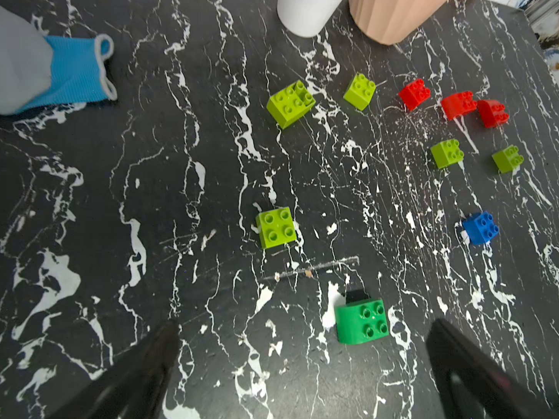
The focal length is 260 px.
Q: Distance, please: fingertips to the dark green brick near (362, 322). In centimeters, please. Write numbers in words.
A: eighteen centimetres
